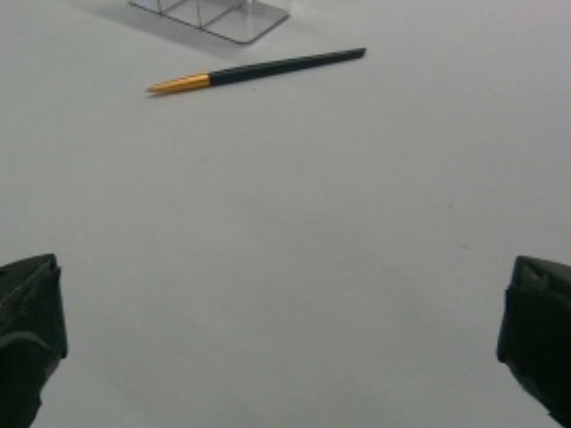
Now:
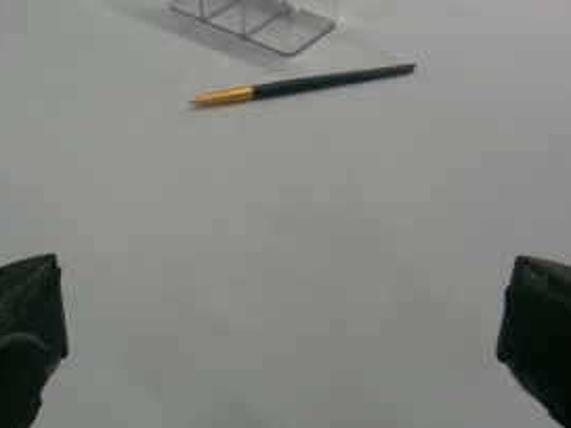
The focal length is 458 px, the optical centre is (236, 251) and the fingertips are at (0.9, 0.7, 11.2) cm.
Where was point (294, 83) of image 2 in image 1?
[249, 68]
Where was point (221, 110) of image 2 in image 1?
[179, 97]
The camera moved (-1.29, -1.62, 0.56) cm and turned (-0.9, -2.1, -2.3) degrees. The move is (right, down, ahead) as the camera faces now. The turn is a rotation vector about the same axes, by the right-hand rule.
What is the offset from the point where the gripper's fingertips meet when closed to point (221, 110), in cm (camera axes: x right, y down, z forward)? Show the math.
In image 1: (179, 97)
Lens distortion: small
Corrected for the turn = (179, 97) rotated by (0.9, 2.1, 2.3) degrees = (202, 88)
Parallax in y = 88 - 110 = -22 px
Pixels from centre = 88 - 251 = -163 px
Depth = (focal length · move down - pixels from centre · move ahead) / parallax = (458 · (-1.62) - (-163) · 0.56) / (-22) = (-741.96 - (-91.28)) / (-22) = -650.68 / (-22) = 29.6 cm
Right of the camera = (x - centre x) · depth / focal length = (221 - 236) · 29.6 / 458 = -1.0 cm
Down from the camera = (y - centre y) · depth / focal length = (110 - 251) · 29.6 / 458 = -9.1 cm
Offset = (right, down, depth) - fingertips = (-1.0, -9.1, 29.6) - (0.9, 0.7, 11.2) = (-1.9, -9.8, 18.4) cm
Would the fingertips close on that exact spot? no
